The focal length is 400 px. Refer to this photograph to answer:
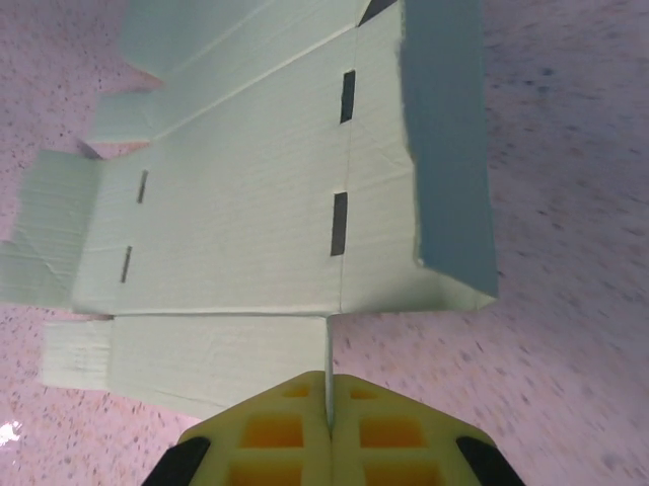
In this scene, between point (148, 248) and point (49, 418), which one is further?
point (49, 418)

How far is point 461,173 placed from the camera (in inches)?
4.42

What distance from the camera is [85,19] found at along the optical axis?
0.925 feet

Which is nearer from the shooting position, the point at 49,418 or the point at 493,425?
the point at 493,425

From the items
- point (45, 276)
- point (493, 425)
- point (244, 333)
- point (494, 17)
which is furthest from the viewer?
point (45, 276)

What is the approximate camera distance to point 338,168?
126 mm

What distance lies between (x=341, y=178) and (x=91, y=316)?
0.179 m

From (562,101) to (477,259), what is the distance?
120mm

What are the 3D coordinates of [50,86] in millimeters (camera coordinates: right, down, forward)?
(-198, -115, 281)

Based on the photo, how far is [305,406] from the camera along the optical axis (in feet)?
0.243

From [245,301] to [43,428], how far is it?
0.187 m

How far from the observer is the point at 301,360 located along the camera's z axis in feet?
0.400

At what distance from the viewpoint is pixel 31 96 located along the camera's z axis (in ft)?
0.936

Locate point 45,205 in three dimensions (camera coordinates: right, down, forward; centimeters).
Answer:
(-16.6, -2.5, 23.3)

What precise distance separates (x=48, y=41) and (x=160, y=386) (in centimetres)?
28.0

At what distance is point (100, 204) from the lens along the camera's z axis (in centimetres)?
23.6

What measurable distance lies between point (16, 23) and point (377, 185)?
13.87 inches

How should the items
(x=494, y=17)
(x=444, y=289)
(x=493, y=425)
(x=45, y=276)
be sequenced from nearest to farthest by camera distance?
(x=444, y=289) → (x=493, y=425) → (x=494, y=17) → (x=45, y=276)

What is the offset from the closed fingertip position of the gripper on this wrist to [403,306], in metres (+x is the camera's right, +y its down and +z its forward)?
(0.019, -0.019, 0.011)

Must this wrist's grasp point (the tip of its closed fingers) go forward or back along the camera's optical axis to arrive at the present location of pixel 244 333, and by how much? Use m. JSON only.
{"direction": "forward", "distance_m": 0.046}

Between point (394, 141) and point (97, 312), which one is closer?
point (394, 141)

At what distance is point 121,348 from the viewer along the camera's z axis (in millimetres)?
192

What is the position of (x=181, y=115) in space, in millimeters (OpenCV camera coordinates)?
(-75, -68, 203)

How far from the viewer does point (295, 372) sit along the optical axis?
123 mm

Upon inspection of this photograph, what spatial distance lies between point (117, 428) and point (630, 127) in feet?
0.956

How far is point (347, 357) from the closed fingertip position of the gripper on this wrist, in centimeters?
9.5

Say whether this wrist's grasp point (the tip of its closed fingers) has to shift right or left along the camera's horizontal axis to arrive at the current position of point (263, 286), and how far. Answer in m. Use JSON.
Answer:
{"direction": "left", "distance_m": 0.023}
